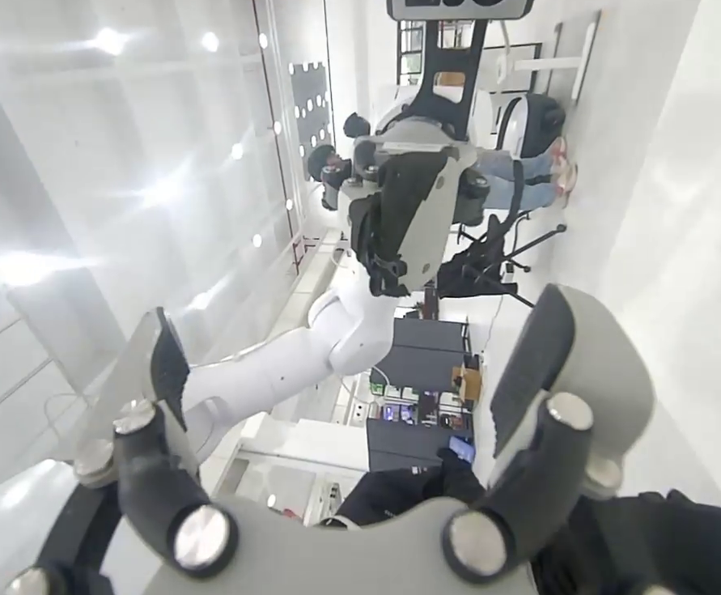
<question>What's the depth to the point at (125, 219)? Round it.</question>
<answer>The point at (125, 219) is at a depth of 4.6 meters.</answer>
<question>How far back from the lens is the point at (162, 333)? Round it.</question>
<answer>Seen from the camera, the point at (162, 333) lies at a depth of 0.1 meters.</answer>
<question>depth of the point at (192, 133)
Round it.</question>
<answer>Relative to the camera, the point at (192, 133) sits at a depth of 5.3 meters.</answer>
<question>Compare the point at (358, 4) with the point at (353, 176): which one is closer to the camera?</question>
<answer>Between the point at (358, 4) and the point at (353, 176), the one more in the foreground is the point at (353, 176).</answer>
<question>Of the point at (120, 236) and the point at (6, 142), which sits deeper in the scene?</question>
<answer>For the point at (120, 236) versus the point at (6, 142), the deeper object is the point at (120, 236).</answer>
